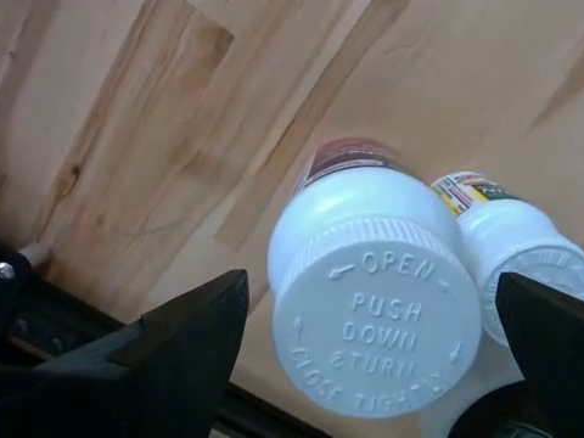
Operator: Figure out whether the smaller white bottle at [520, 248] lies left or right of the hand.
Robot: That's right.
Operator: gripper axis vs the larger white medicine bottle at [374, 309]: inside 2.6 centimeters? Answer yes or no.
Robot: yes
Operator: Work out how far the smaller white bottle at [520, 248] is from the camera's viewpoint. Roughly is fine.
Robot: Close to 16 centimeters.
